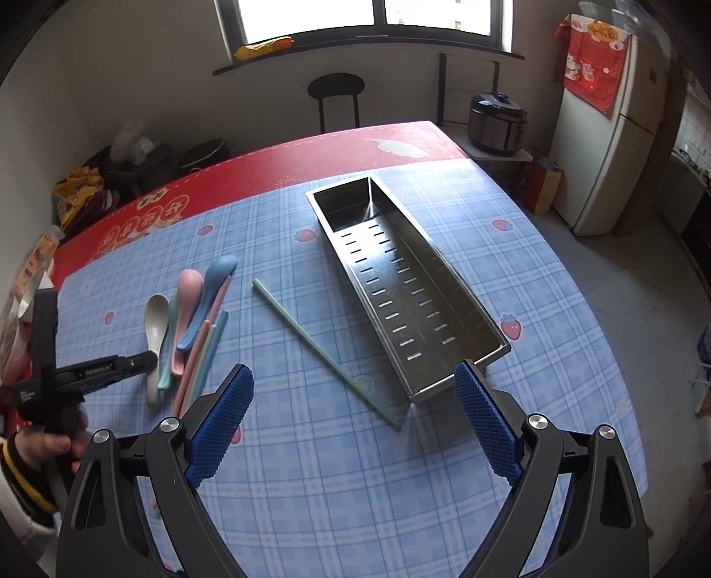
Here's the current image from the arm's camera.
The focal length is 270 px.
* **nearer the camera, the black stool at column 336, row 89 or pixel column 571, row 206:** the black stool at column 336, row 89
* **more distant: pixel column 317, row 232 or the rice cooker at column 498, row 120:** the rice cooker at column 498, row 120
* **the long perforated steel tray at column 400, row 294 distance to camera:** 282 mm
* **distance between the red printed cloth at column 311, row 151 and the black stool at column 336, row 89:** 720 mm
